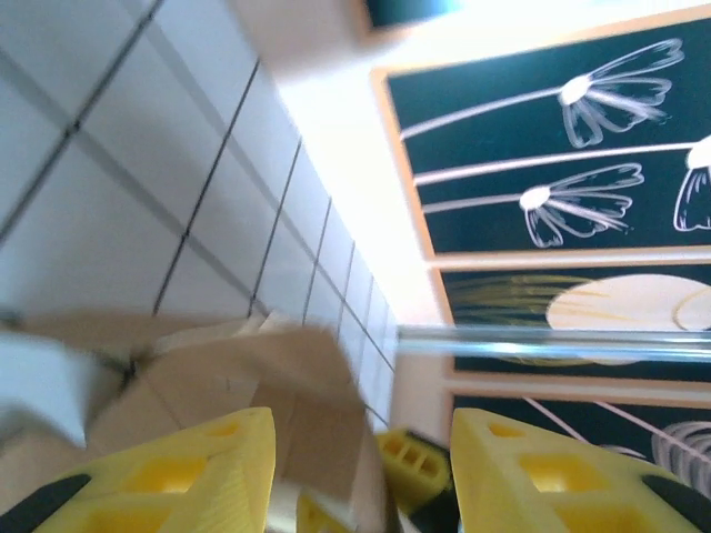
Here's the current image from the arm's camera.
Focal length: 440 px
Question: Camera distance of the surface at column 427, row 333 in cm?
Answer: 87.4

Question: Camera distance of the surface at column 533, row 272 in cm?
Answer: 65.0

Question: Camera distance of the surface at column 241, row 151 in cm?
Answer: 38.3

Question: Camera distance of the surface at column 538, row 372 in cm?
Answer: 80.7

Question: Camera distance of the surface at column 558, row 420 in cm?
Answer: 75.9

